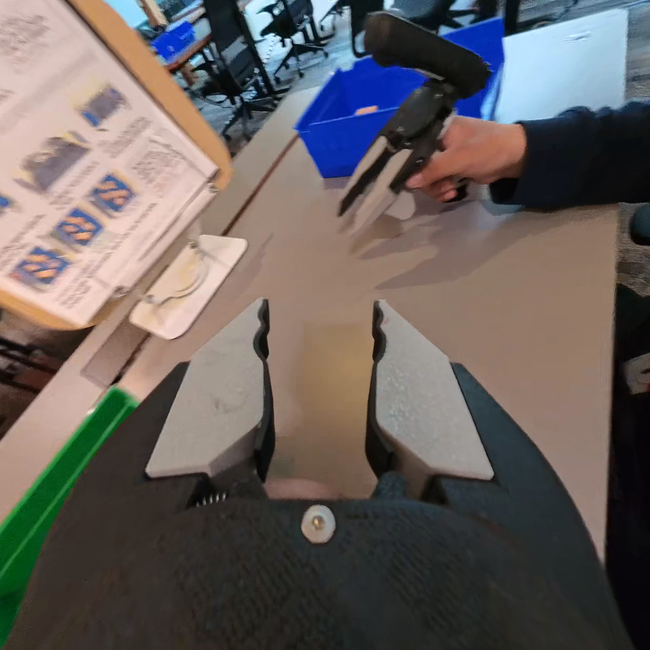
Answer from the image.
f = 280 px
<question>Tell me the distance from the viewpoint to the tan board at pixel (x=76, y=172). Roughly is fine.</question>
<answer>Roughly 32 centimeters from the viewpoint.</answer>
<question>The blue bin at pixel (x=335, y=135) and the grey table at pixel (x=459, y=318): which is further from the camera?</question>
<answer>Looks like the blue bin.</answer>
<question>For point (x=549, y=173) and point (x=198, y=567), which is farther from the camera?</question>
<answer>I think point (x=549, y=173).</answer>
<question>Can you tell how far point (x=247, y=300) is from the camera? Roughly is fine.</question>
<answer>It's roughly 45 centimeters from the lens.</answer>
